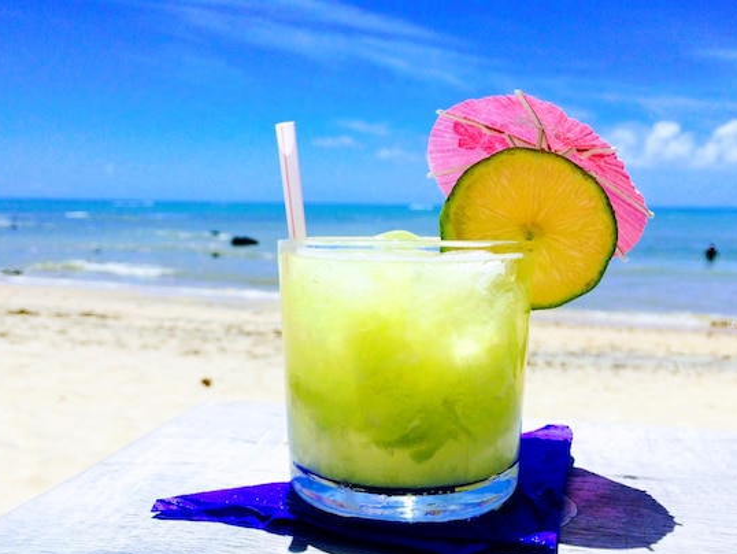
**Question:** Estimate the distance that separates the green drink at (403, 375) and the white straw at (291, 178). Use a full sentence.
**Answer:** The white straw at (291, 178) lies at a distance from the green drink at (403, 375) of about 0.080 m.

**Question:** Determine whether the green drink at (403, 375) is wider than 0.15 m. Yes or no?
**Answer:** no

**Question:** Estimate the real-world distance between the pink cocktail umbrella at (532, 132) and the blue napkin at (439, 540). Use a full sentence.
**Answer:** Going straight from the pink cocktail umbrella at (532, 132) to the blue napkin at (439, 540) covers 0.145 m.

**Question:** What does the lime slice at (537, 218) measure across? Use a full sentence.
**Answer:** The true width of the lime slice at (537, 218) is 0.058 m.

